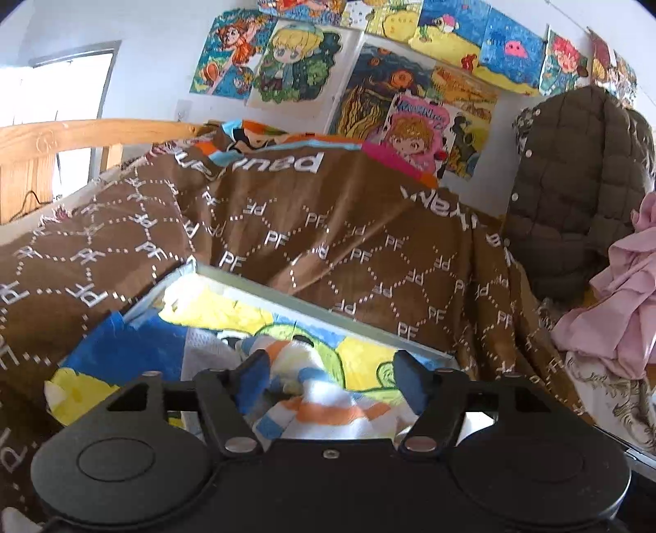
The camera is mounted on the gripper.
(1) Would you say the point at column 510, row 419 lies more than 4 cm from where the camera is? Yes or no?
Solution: Yes.
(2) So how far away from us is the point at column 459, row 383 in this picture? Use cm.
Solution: 9 cm.
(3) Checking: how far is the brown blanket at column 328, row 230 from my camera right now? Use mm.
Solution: 470 mm.
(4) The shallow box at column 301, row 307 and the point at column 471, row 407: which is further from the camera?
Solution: The shallow box at column 301, row 307.
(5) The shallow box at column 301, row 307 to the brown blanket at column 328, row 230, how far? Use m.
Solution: 0.16 m.
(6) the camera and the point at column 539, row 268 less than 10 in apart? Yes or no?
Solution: No.
